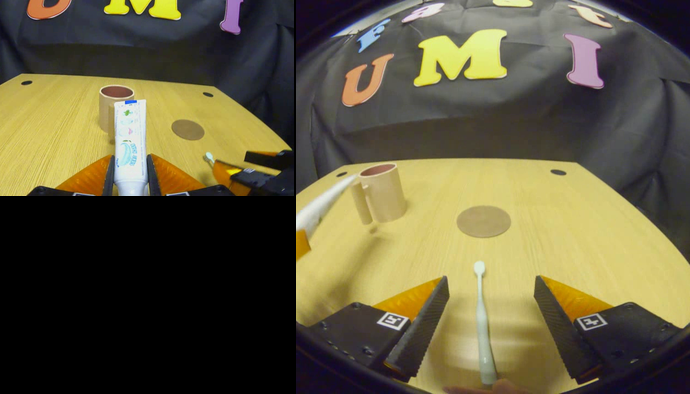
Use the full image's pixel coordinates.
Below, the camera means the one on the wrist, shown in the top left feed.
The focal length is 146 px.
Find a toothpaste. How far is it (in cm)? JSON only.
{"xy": [130, 141], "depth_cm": 14.0}
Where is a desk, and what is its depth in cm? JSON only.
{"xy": [24, 132], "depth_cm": 25.6}
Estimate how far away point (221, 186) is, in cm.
6.3
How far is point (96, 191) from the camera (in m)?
0.078
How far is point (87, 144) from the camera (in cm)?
26.6
